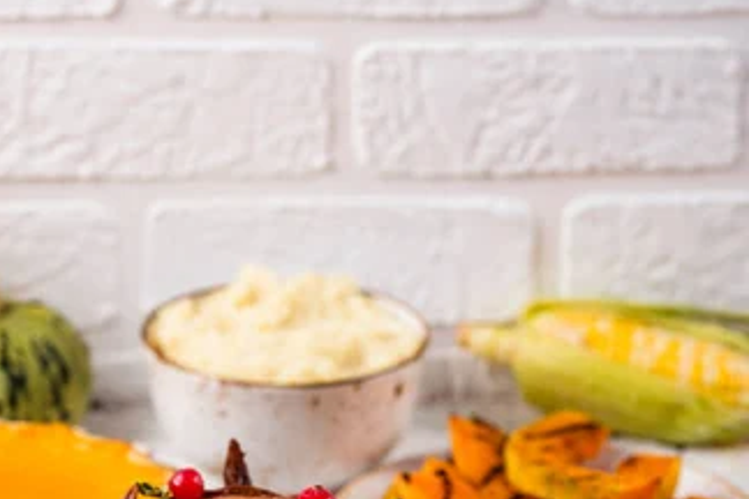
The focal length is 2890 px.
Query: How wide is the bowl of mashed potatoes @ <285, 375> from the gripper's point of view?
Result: 0.14 m, roughly.
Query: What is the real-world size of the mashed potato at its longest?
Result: Approximately 0.14 m.
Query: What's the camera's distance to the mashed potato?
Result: Estimated at 1.51 m.
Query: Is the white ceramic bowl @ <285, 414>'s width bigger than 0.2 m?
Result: no
